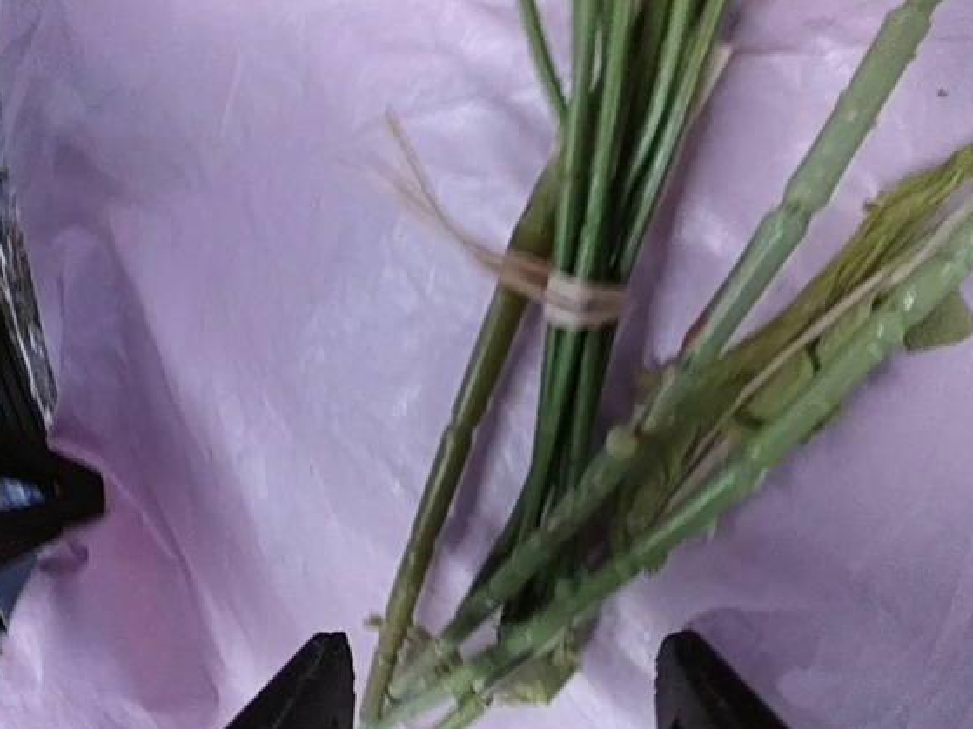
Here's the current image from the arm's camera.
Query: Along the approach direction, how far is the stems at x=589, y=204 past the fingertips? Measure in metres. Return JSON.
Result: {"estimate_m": 0.022}
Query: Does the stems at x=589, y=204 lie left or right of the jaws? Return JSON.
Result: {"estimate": "right"}
